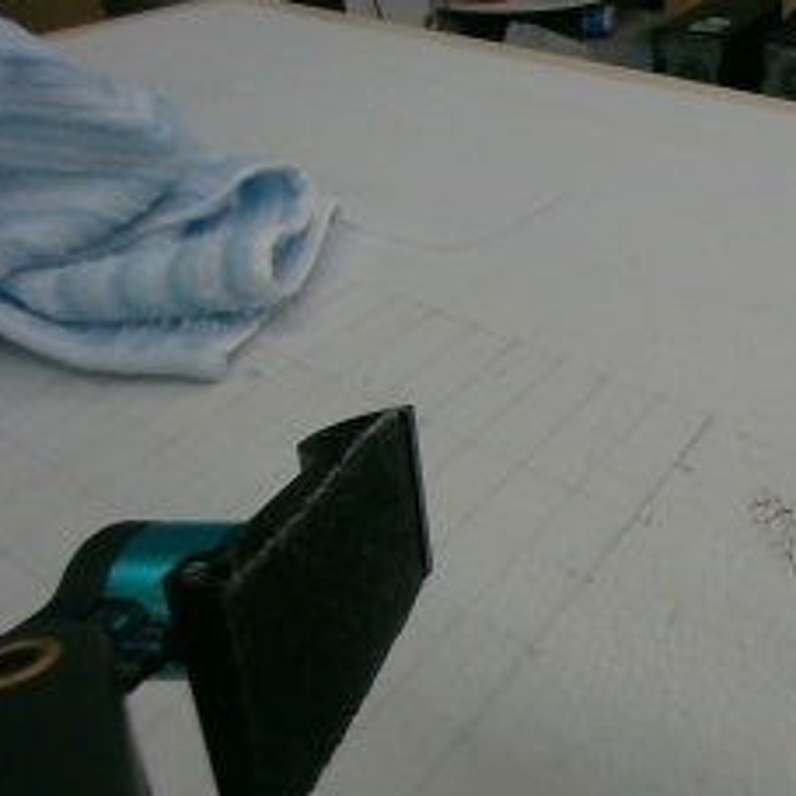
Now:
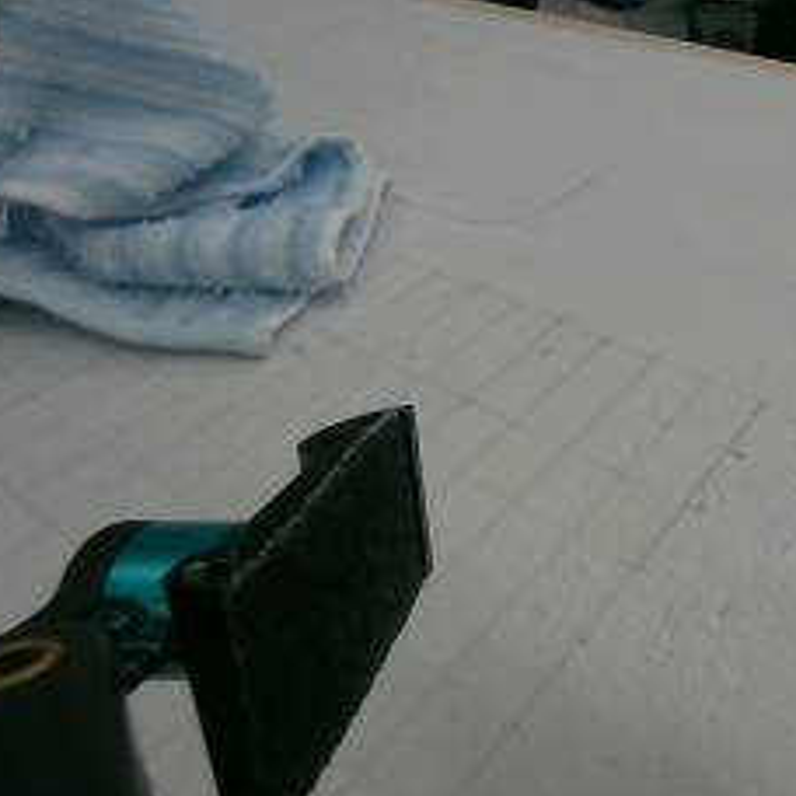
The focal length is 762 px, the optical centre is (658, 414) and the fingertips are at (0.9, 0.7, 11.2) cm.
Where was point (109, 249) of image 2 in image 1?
[52, 289]
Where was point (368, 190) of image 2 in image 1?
[313, 215]
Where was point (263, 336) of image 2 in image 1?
[217, 361]
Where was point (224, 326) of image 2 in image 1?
[177, 352]
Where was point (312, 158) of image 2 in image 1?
[253, 186]
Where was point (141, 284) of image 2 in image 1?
[88, 322]
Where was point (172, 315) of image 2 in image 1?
[125, 344]
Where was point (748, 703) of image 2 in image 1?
[692, 707]
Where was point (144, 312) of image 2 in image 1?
[96, 341]
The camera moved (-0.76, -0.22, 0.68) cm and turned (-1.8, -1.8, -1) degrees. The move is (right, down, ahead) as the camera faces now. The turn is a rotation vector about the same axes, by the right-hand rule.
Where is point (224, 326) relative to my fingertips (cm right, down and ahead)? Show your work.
In image 1: (177, 352)
Lens distortion: small, but the point shifts too little to triangulate reliably
Depth ≈ 25.1 cm
Right of the camera = (x − centre x) × depth ÷ focal length = (224 − 658) × 25.1 ÷ 762 = -14.3 cm
Down from the camera = (y − centre y) × depth ÷ focal length = (326 − 414) × 25.1 ÷ 762 = -2.9 cm
Offset = (right, down, depth) − fingertips = (-14.3, -2.9, 25.1) − (0.9, 0.7, 11.2) = (-15.2, -3.6, 13.9) cm
Would closing now pinch that exact spot? no
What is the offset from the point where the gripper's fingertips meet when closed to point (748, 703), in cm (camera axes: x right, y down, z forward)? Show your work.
In image 1: (692, 707)
Lens distortion: small
With the camera's turn undone = (692, 707) rotated by (1.8, 1.8, 1) degrees = (711, 681)
Disparity in x = 711 − 748 = -37 px
Pixels from centre = 711 − 658 = 53 px
Depth = (focal length × move right − pixels from centre × move ahead) ÷ disparity = (762 × (-0.76) − 53 × 0.68) ÷ (-37) = (-579.12 − 36.04) ÷ (-37) = -615.16 ÷ (-37) = 16.6 cm
Right of the camera = (x − centre x) × depth ÷ focal length = (748 − 658) × 16.6 ÷ 762 = 2.0 cm
Down from the camera = (y − centre y) × depth ÷ focal length = (703 − 414) × 16.6 ÷ 762 = 6.3 cm
Offset = (right, down, depth) − fingertips = (2.0, 6.3, 16.6) − (0.9, 0.7, 11.2) = (1.1, 5.6, 5.4) cm
Would closing now pinch that exact spot? no
